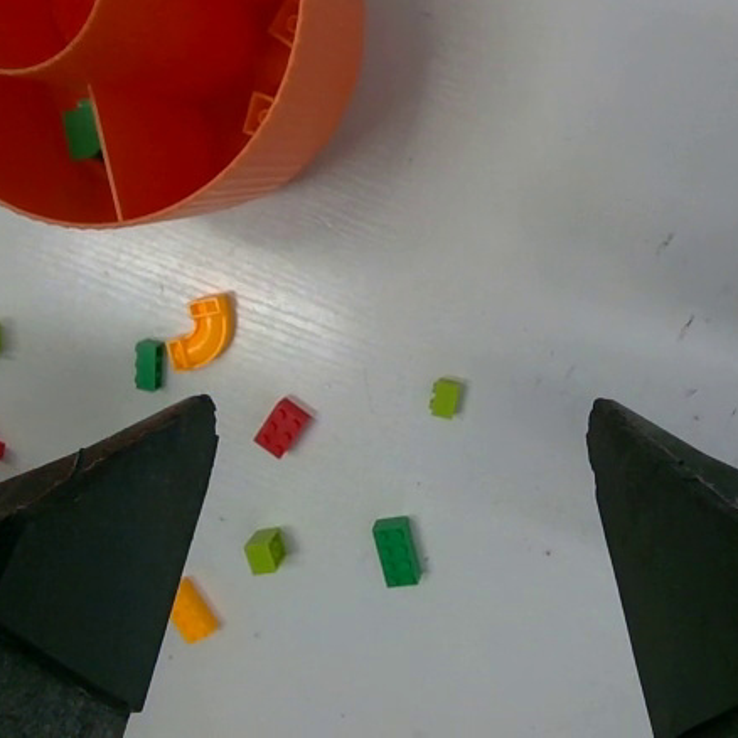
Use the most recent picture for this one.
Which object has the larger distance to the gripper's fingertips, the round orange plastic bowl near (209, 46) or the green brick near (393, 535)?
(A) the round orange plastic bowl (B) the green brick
(B) the green brick
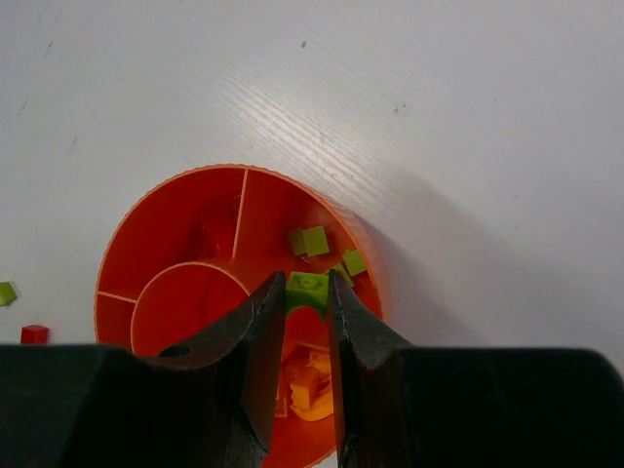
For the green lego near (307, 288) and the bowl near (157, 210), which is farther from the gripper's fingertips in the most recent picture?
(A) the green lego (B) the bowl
(B) the bowl
